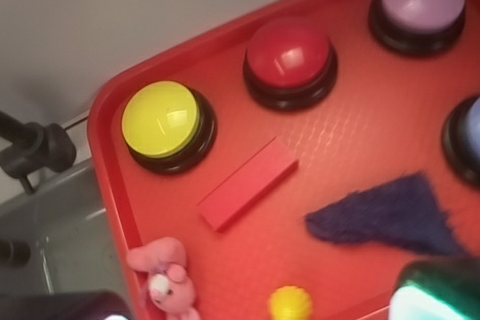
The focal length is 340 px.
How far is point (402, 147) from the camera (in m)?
0.286
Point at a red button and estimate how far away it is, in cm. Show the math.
Position in the image: (288, 51)
Edges: (246, 53), (329, 53)
Size in the image = 329 - 246 = 83 px
Real size ≈ 7.3 cm
Distance = focal length × real size / size in the image = 340 × 7.3 / 83 = 29.9 cm
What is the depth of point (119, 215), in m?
0.293
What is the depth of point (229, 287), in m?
0.275
